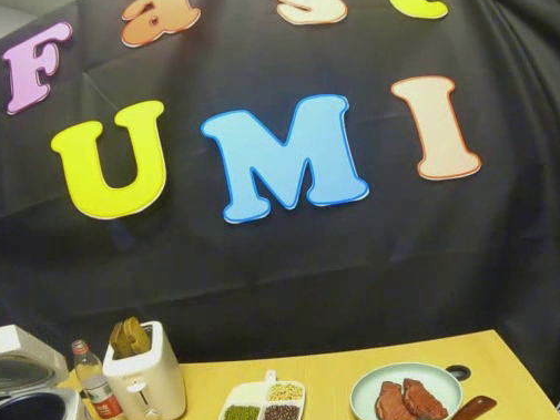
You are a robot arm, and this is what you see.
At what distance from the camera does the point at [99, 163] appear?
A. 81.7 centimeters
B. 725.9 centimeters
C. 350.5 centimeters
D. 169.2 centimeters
A. 81.7 centimeters
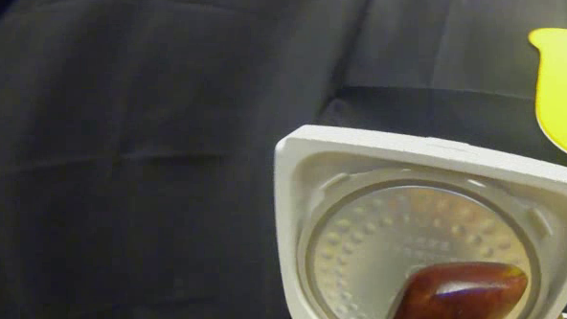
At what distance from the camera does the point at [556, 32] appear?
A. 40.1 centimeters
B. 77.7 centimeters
A. 40.1 centimeters
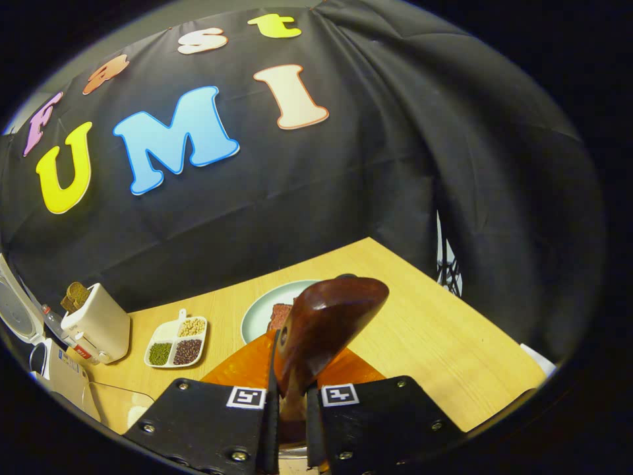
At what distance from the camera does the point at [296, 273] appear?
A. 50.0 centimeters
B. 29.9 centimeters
A. 50.0 centimeters
